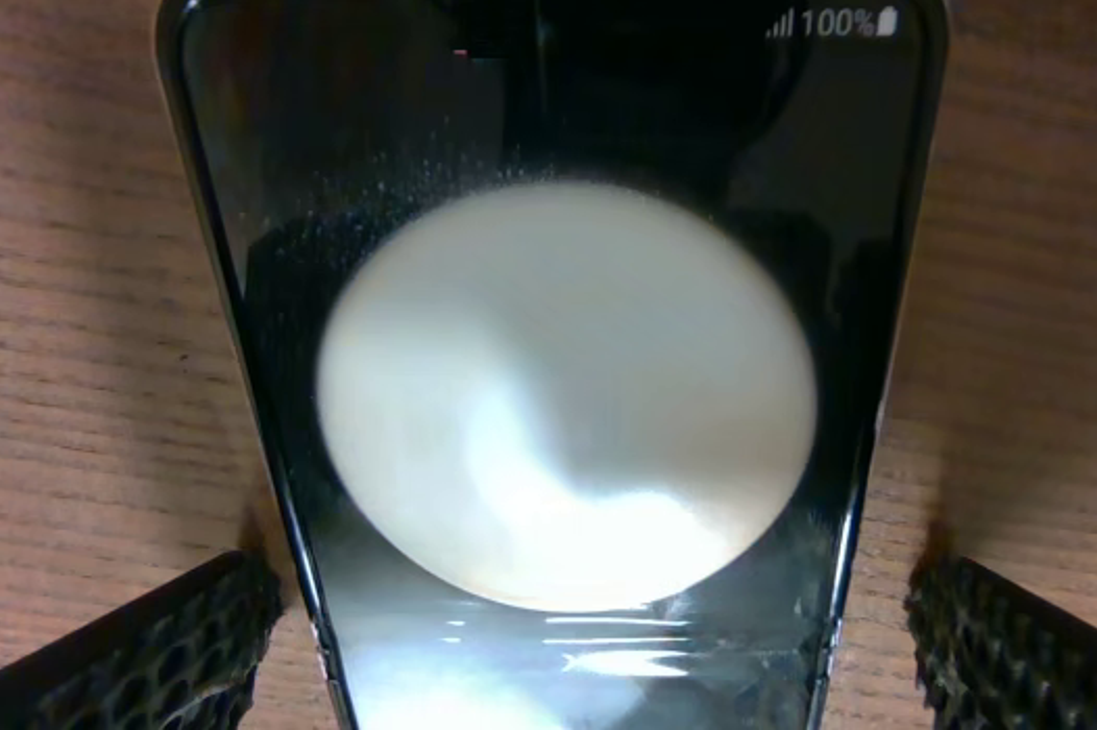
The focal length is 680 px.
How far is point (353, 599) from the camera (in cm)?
8.8
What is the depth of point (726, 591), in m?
0.09
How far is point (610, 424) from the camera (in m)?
0.07
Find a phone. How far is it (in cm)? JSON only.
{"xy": [376, 96], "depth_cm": 6.2}
